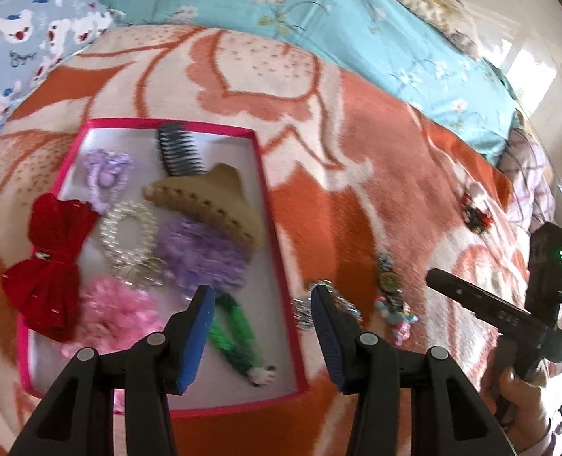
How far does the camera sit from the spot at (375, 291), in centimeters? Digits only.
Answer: 26.3
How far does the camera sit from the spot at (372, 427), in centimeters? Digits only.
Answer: 4.3
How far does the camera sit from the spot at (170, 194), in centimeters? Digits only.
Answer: 19.9
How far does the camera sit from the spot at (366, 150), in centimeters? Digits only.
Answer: 40.6
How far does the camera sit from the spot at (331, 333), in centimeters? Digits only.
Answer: 8.7
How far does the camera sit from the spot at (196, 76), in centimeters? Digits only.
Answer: 33.2
